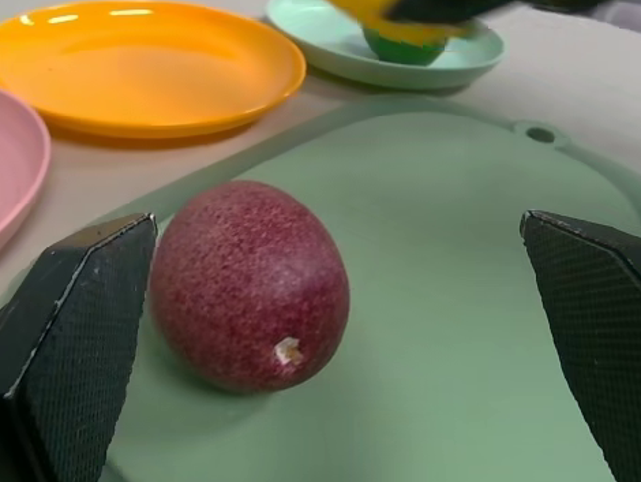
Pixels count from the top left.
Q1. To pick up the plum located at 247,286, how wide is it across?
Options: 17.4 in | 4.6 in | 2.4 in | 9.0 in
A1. 2.4 in

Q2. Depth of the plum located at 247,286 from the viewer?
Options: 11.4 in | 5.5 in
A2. 5.5 in

